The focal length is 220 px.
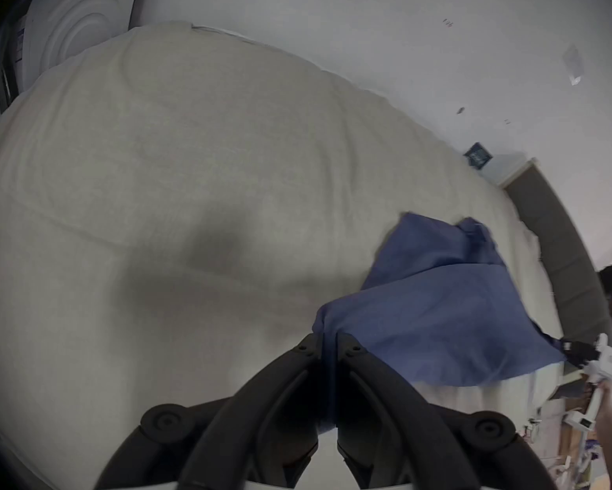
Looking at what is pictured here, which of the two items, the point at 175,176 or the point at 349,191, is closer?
the point at 175,176

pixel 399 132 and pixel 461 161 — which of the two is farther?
pixel 461 161

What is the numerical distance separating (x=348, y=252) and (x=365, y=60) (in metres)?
0.90

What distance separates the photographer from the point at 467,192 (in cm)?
56.5

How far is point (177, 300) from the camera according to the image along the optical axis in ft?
0.53

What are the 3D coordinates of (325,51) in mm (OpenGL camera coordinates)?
(51, 780, -674)

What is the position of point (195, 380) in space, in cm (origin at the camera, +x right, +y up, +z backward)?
(-8.7, -10.2, -13.7)

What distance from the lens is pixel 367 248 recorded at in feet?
0.88

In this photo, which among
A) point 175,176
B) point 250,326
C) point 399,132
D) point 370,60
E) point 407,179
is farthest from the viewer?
point 370,60

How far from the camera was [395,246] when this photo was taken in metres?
0.28

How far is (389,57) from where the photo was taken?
650mm

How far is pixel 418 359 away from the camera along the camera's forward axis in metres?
0.21

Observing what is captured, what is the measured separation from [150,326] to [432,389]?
303 mm

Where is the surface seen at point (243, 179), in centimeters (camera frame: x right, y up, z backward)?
(-7.3, 7.5, -24.4)

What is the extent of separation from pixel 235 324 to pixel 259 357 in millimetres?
34

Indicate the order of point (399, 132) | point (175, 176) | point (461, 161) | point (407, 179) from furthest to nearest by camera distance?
point (461, 161), point (399, 132), point (407, 179), point (175, 176)

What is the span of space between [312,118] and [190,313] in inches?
14.95

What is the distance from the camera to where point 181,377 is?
134 mm

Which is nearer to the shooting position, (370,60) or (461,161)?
(370,60)

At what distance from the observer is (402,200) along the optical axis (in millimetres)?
357

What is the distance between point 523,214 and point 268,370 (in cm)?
139.4

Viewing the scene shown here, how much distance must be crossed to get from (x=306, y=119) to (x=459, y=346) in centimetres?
44.8

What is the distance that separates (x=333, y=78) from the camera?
602mm
